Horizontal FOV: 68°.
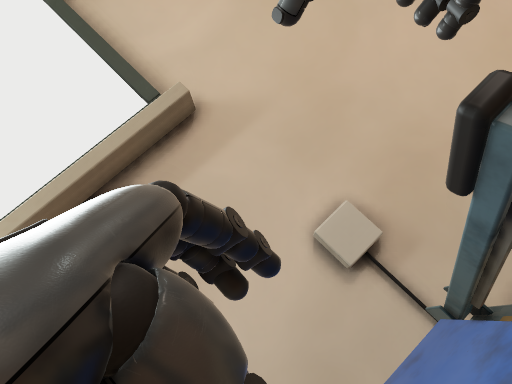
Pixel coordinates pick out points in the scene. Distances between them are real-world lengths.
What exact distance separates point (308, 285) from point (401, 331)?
16.8 centimetres

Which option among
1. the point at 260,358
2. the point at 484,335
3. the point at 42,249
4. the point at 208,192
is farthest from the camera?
the point at 208,192

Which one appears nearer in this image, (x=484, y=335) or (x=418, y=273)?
(x=484, y=335)

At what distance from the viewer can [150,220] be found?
0.105 meters

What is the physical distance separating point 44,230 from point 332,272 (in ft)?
2.054

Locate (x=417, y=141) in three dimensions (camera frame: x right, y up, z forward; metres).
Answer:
(0.317, 0.099, 0.747)

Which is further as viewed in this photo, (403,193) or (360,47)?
(360,47)

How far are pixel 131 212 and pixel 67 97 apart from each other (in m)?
0.820

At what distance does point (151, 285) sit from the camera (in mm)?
86

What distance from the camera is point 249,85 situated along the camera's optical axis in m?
0.806

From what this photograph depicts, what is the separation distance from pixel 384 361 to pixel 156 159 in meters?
0.547

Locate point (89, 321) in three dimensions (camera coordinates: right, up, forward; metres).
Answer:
(-0.030, -0.023, 0.068)

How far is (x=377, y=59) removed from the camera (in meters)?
0.816

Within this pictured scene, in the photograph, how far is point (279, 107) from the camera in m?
0.785

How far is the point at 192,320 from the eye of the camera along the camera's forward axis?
8.5 cm

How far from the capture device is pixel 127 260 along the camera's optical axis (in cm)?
9.1

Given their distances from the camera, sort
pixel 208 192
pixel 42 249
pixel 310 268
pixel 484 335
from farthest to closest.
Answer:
pixel 208 192, pixel 310 268, pixel 484 335, pixel 42 249

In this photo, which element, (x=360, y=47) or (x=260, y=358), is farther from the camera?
(x=360, y=47)

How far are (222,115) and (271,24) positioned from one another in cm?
25.6

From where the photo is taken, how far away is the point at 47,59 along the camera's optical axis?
33.16 inches

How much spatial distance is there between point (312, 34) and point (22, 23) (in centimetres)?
66.9

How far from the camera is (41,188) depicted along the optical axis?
0.710 metres

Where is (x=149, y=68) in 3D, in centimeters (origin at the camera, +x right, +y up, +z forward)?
(-23.3, 27.0, 83.1)
